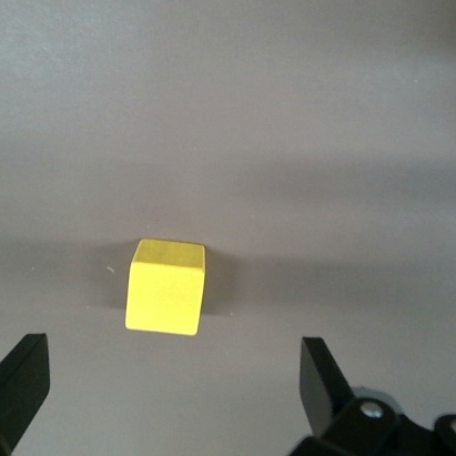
The yellow block on the left side of the tool?

yes

find the forward offset of the yellow block from the fingertips along the approach axis
(Unit: m)

approx. 0.120 m

